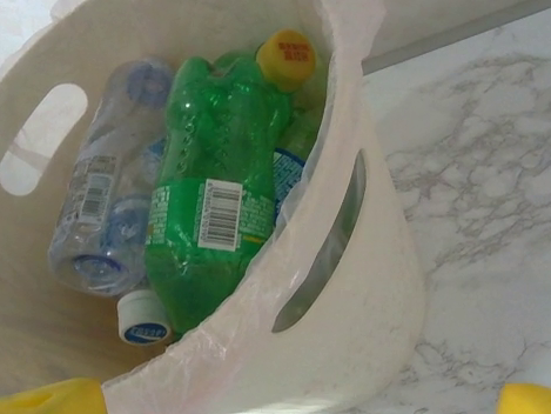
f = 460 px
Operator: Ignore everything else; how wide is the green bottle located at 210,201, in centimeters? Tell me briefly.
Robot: The estimated width of the green bottle located at 210,201 is 5.6 cm.
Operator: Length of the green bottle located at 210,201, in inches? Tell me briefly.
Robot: The length of the green bottle located at 210,201 is about 5.9 in.
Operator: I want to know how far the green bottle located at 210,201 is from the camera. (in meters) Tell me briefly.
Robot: From the viewpoint of this photo, the green bottle located at 210,201 is 0.207 m away.
